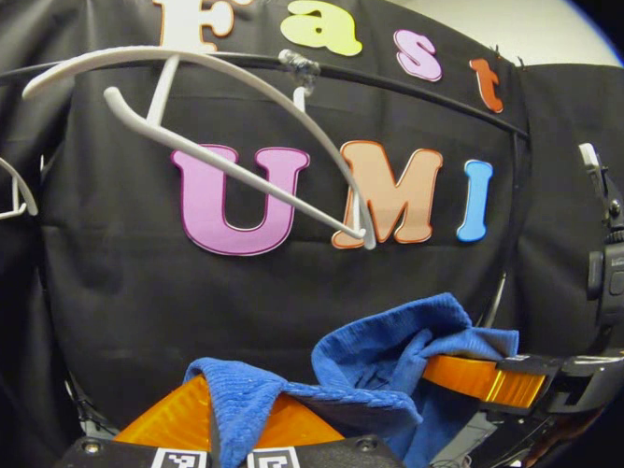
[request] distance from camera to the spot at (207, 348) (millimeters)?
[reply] About 657mm from the camera.
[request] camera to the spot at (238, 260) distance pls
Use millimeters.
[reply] The camera is 654mm from the spot at (238, 260).
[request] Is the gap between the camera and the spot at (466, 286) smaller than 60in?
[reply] Yes.
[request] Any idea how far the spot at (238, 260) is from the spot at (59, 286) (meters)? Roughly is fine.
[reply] Best guess: 0.46m.
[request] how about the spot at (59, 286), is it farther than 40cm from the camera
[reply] Yes.
